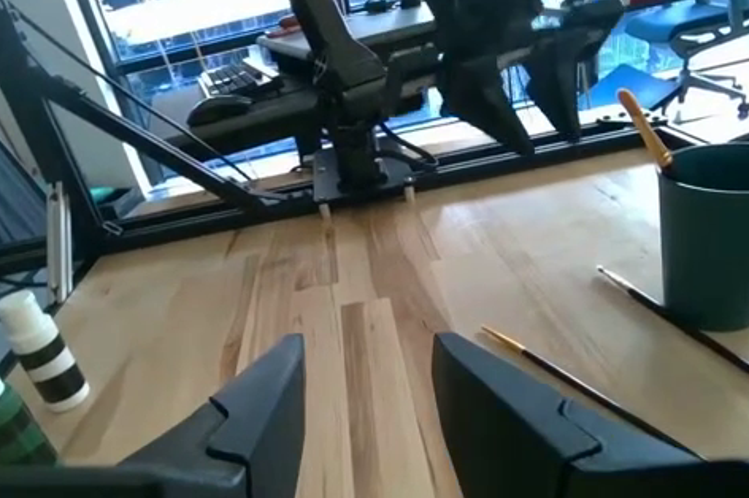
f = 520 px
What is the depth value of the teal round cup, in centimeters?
approximately 29.5 cm
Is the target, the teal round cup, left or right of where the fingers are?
right
